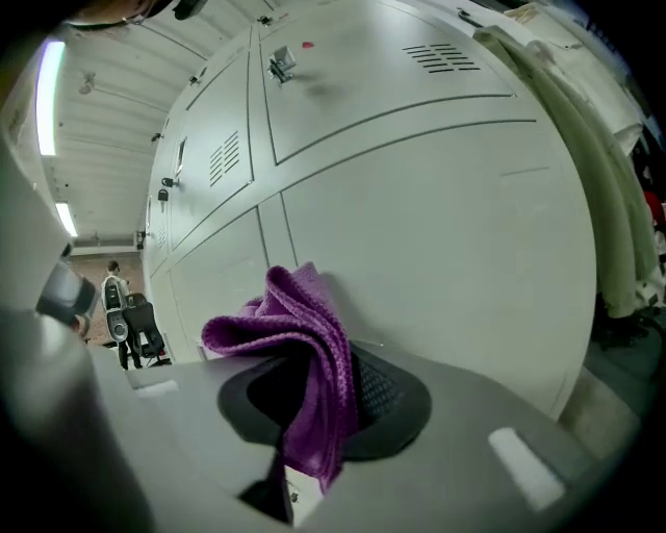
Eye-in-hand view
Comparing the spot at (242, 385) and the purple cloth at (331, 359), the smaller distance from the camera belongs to the spot at (242, 385).
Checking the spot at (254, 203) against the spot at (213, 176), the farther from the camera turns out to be the spot at (213, 176).
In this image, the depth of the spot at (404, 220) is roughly one hundred millimetres.
